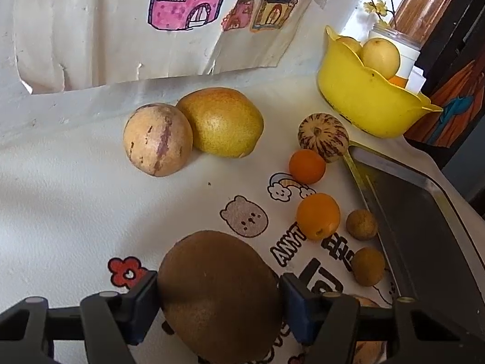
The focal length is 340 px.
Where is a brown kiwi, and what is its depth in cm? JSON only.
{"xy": [219, 299], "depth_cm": 12.1}
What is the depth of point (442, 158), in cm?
124.9
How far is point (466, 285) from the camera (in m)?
0.301
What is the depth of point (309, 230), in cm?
23.9
